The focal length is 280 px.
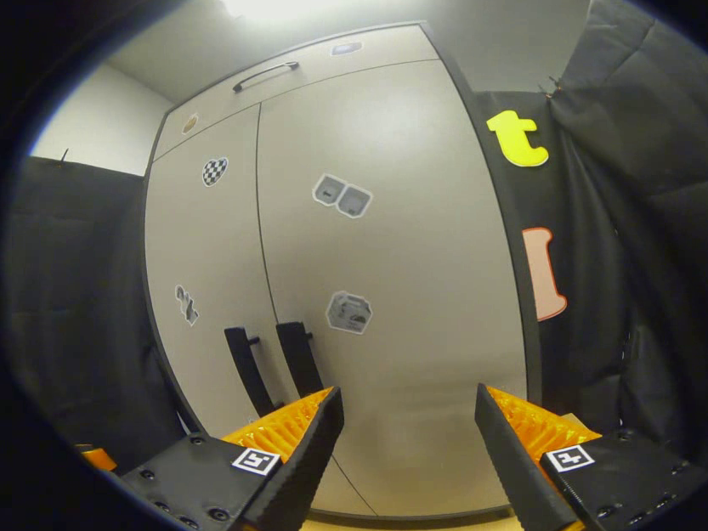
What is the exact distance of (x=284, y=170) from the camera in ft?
0.994

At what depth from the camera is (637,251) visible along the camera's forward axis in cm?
43.1

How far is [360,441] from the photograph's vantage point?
266 millimetres

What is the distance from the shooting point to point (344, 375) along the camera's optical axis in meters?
0.273

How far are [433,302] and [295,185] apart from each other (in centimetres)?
20.9

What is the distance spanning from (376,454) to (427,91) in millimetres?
510

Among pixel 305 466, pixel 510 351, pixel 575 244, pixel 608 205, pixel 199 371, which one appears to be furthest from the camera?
pixel 575 244

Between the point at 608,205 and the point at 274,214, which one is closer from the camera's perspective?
the point at 274,214

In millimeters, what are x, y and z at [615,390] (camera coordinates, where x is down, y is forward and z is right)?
(455, 465, 800)

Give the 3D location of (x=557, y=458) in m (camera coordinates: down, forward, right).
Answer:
(0.071, 0.047, 0.060)

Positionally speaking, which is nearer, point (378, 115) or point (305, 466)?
point (305, 466)

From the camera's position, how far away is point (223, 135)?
1.130ft

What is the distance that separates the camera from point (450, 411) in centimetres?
23.9

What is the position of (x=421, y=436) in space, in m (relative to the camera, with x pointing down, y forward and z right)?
(0.221, 0.247, 0.067)

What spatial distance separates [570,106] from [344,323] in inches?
40.32

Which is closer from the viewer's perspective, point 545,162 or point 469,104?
point 469,104

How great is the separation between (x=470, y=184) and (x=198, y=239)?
0.352 meters

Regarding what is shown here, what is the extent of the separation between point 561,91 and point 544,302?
88.2 centimetres

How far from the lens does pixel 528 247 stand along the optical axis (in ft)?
2.347

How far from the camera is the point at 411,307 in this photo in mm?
255

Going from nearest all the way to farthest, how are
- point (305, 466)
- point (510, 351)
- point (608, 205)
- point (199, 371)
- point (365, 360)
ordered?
point (305, 466) → point (510, 351) → point (365, 360) → point (199, 371) → point (608, 205)

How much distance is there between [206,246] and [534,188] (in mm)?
909

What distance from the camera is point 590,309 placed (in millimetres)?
618
